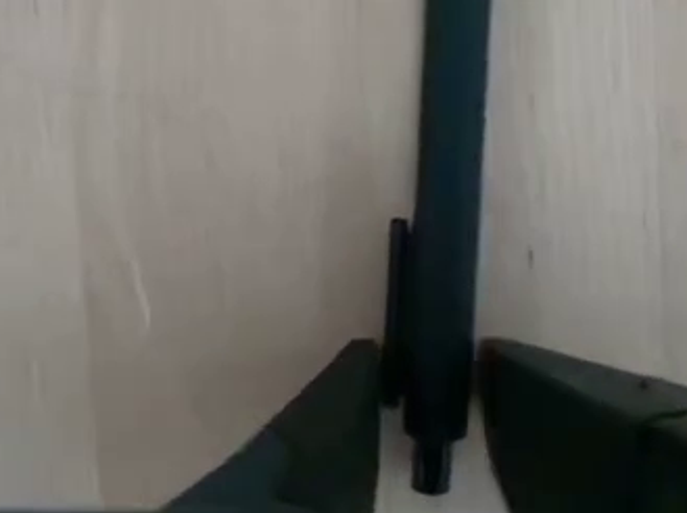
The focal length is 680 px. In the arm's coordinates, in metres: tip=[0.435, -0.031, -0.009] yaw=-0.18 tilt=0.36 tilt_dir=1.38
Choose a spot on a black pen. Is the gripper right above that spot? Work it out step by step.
Black pen: pixel (452, 126)
Where the gripper would land: (433, 380)
Error right in the picture ≈ 0.002 m
Error up in the picture ≈ 0.040 m
Picture right, in the arm's axes = (cos(yaw), sin(yaw)) = (cos(-0.18), sin(-0.18)) = (0.984, -0.179)
Picture up, in the arm's axes = (-sin(yaw), cos(yaw)) = (0.179, 0.984)
Move = error right * picture right + error up * picture up = 0.002 * (0.984, -0.179) + 0.040 * (0.179, 0.984) = (0.009, 0.039) m
Goal = tip + move = (0.435, -0.031) + (0.009, 0.039) = (0.444, 0.008) m
Distance to move = sqrt(0.009^2 + 0.039^2) = 0.040 m
Lined up (within 0.02 m)? 0.040 >= 0.02, so no
